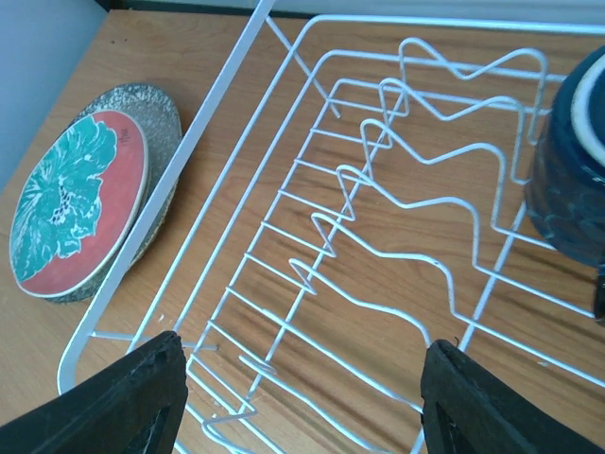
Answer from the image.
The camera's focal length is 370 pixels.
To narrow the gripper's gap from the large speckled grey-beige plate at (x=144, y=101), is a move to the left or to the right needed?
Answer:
Left
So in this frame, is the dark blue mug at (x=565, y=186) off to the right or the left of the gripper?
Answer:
Right
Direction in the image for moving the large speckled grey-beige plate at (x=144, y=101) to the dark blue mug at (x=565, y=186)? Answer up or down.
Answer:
Down
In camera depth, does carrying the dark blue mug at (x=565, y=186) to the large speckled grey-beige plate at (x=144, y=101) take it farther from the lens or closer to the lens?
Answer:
Farther
